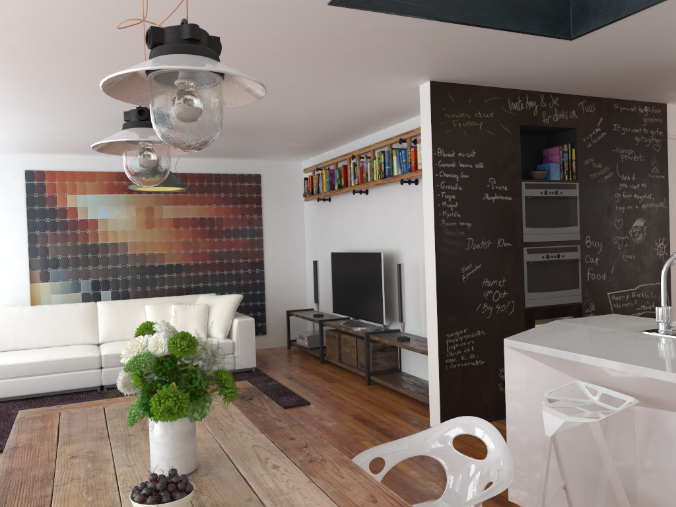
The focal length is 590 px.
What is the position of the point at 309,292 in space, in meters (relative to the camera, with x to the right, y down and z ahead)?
(-0.39, 0.53, 7.98)

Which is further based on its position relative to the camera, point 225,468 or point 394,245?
point 394,245

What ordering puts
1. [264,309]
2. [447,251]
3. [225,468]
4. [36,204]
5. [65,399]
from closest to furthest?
[225,468]
[447,251]
[65,399]
[36,204]
[264,309]

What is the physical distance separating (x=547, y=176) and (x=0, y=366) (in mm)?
5044

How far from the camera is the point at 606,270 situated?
16.0 feet

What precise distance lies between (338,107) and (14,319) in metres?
3.91

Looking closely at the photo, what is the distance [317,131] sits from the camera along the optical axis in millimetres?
5873

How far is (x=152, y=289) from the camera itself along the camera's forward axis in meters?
7.21

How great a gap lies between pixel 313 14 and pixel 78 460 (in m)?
2.21

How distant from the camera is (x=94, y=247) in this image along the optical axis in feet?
22.8

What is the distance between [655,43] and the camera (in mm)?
3498

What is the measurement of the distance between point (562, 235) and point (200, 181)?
180 inches

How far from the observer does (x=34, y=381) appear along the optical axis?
5413 millimetres

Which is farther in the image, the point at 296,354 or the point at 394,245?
the point at 296,354

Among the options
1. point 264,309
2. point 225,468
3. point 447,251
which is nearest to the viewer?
point 225,468

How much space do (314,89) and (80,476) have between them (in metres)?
3.24

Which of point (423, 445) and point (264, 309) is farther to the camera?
point (264, 309)

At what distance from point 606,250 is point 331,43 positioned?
298cm

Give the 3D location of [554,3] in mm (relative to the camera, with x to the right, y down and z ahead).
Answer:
(1220, -1406, 3293)

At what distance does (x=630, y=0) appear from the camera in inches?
118

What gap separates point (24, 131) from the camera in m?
5.39

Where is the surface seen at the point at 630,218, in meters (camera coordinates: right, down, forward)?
(2.49, -0.29, 4.98)

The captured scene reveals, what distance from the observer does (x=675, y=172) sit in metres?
5.36
